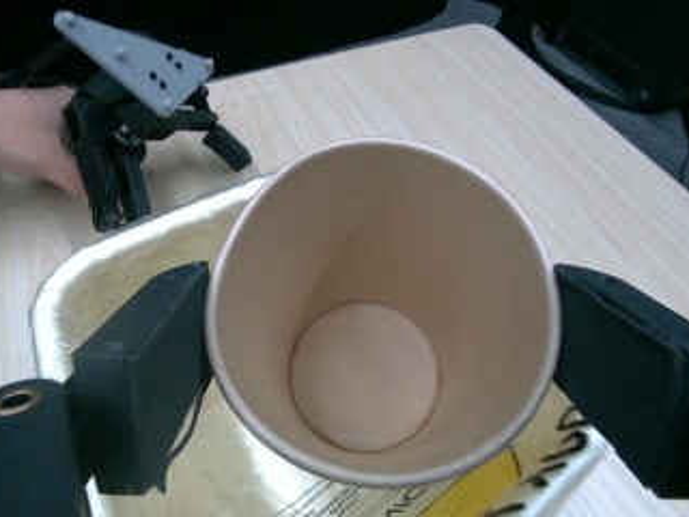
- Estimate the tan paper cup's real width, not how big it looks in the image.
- 0.066 meters.
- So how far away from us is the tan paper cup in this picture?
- 0.170 meters.
